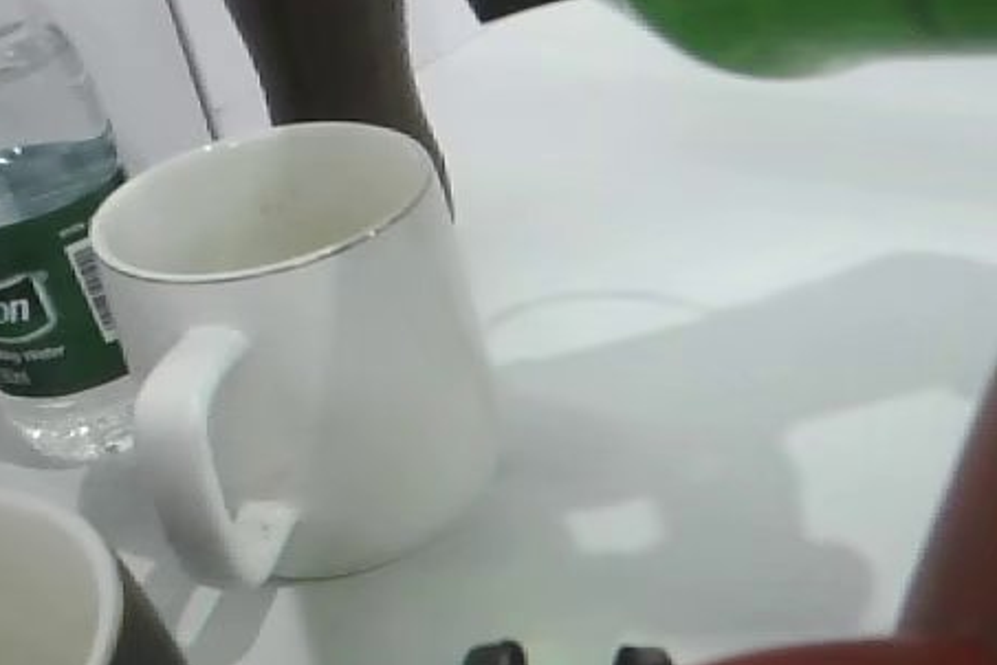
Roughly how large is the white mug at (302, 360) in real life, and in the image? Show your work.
Real size ≈ 11.7 cm
Edges: (253, 134), (349, 573)
Size in the image = √((349 - 253)² + (573 - 134)²) = 449 px
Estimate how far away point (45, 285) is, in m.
0.290
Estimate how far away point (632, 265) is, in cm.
38.5
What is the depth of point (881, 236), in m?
0.380
